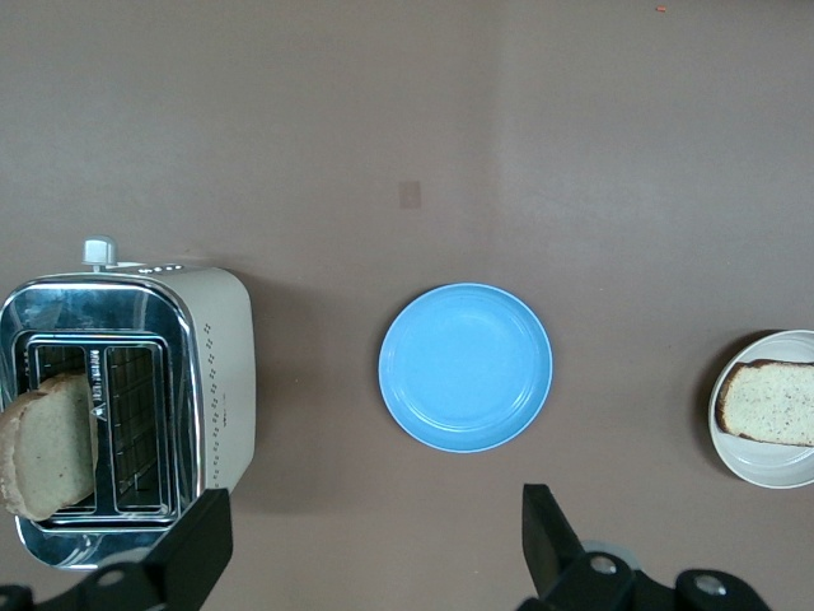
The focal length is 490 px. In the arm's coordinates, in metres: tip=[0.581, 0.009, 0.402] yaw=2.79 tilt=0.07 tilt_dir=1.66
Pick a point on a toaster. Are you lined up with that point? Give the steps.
Toaster: pixel (227, 371)
Going straight down, the gripper lands at: (390, 310)
Error right in the picture: about -0.153 m
Error up in the picture: about -0.035 m
Picture right, in the arm's axes = (cos(yaw), sin(yaw)) = (cos(2.79), sin(2.79)) = (-0.939, 0.344)
Picture up, in the arm's axes = (-sin(yaw), cos(yaw)) = (-0.344, -0.939)
Move = error right * picture right + error up * picture up = -0.153 * (-0.939, 0.344) + (-0.035) * (-0.344, -0.939) = (0.156, -0.020) m
New position = tip + move = (0.581, 0.009) + (0.156, -0.020) = (0.737, -0.011) m
Length of the move = sqrt(0.156^2 + (-0.020)^2) = 0.157 m
Lined up (within 0.02 m)? 0.157 >= 0.02, so no
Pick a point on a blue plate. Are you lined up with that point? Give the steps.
Blue plate: pixel (467, 368)
Going straight down, the gripper lands at: (390, 310)
Error right in the picture: about 0.088 m
Error up in the picture: about -0.070 m
Picture right, in the arm's axes = (cos(yaw), sin(yaw)) = (cos(2.79), sin(2.79)) = (-0.939, 0.344)
Picture up, in the arm's axes = (-sin(yaw), cos(yaw)) = (-0.344, -0.939)
Move = error right * picture right + error up * picture up = 0.088 * (-0.939, 0.344) + (-0.070) * (-0.344, -0.939) = (-0.059, 0.096) m
New position = tip + move = (0.581, 0.009) + (-0.059, 0.096) = (0.522, 0.105) m
Length of the move = sqrt((-0.059)^2 + 0.096^2) = 0.113 m
Lined up (within 0.02 m)? 0.113 >= 0.02, so no
